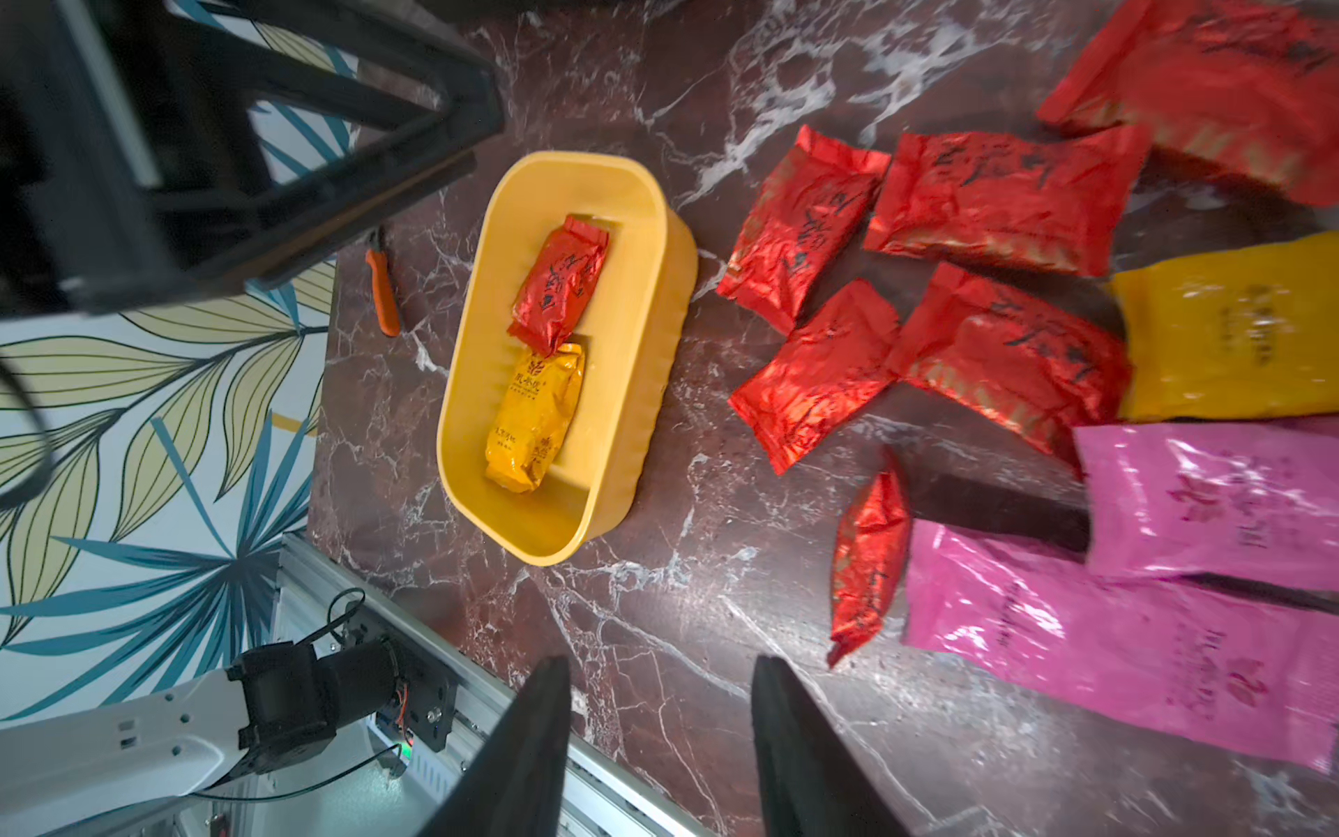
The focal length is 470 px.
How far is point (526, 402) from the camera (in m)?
0.354
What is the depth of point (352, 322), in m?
0.584
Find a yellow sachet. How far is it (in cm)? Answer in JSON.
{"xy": [541, 396], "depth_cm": 35.0}
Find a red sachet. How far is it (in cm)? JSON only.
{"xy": [820, 187], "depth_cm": 25.9}
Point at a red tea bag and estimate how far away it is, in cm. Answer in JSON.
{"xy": [987, 199], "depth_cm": 20.9}
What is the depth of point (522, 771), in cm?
6.6
